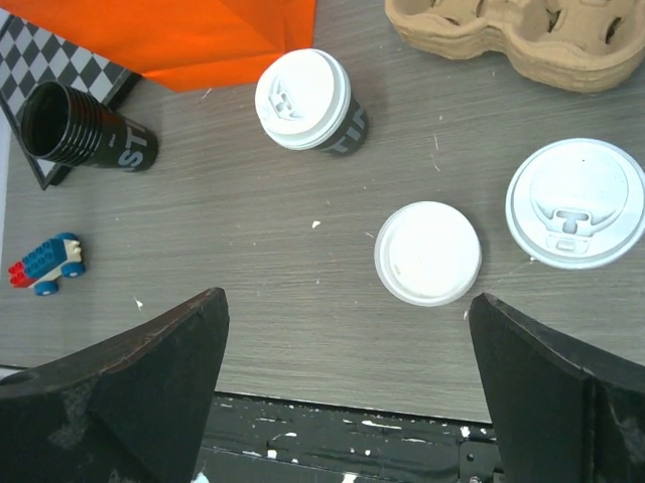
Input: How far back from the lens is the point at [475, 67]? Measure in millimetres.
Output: Approximately 416 mm.
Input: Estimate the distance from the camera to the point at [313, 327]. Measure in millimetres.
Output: Approximately 473 mm.
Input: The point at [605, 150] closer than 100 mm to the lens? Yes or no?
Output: No.
